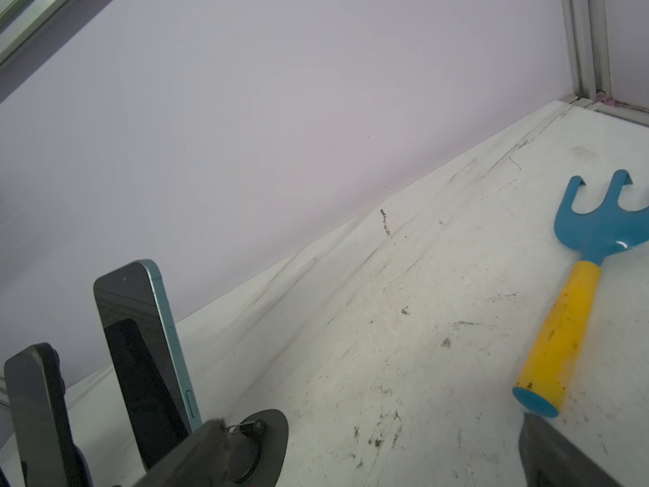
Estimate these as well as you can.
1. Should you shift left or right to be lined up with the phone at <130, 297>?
My answer: left.
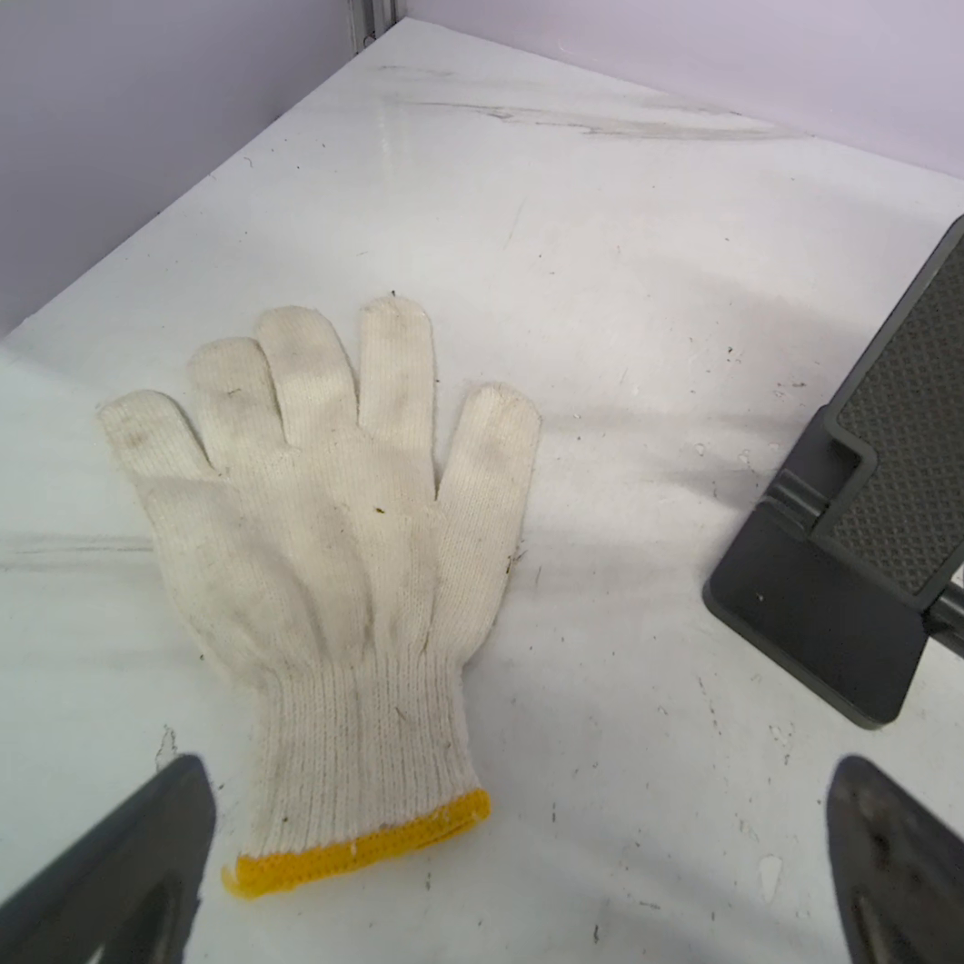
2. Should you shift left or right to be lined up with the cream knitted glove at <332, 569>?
My answer: left.
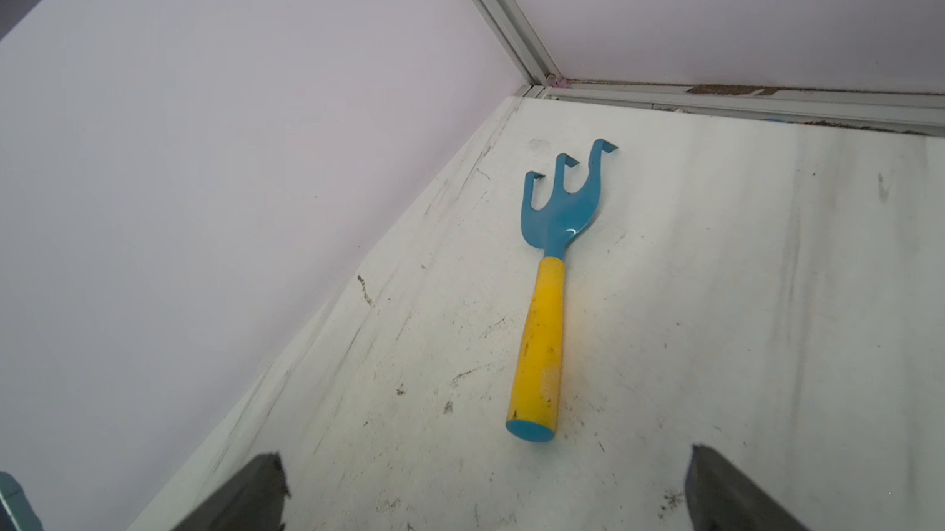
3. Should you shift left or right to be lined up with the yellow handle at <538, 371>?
My answer: right.
